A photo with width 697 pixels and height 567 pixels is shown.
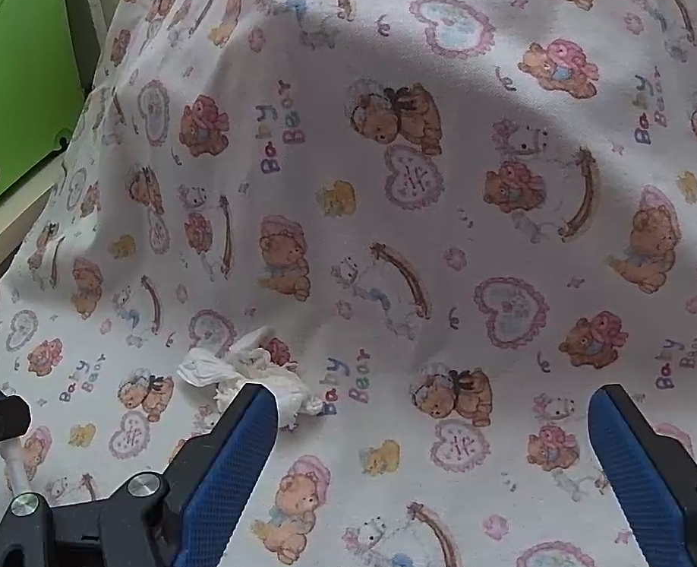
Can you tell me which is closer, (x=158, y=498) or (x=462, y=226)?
(x=158, y=498)

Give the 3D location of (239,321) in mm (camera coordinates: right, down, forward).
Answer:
(-60, 21, 251)

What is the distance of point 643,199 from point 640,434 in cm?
10.3

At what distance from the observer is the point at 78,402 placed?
23.4 centimetres

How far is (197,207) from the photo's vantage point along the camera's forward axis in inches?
9.29

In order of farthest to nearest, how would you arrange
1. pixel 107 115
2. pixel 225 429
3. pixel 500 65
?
pixel 107 115 > pixel 500 65 > pixel 225 429

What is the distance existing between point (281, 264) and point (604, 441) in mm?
169

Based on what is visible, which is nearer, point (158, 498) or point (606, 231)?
point (158, 498)

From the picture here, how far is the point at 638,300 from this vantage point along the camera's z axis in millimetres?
170

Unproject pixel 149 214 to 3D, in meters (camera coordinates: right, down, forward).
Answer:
(-0.123, -0.040, 0.265)

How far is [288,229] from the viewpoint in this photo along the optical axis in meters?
0.215

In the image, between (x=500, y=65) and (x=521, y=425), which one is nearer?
(x=500, y=65)

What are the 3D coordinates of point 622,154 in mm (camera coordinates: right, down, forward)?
(100, -48, 146)

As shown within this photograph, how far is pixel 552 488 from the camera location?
0.540ft

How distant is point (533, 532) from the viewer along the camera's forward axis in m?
0.154

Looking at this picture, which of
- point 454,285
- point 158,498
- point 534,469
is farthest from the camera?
point 454,285

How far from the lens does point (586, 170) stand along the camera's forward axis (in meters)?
0.145

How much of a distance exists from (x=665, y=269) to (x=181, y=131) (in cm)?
22.9

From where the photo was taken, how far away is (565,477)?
0.167m

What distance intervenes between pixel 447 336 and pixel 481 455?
0.057 m

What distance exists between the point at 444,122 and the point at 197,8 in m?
0.157

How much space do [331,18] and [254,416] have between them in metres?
0.139

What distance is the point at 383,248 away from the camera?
7.96 inches
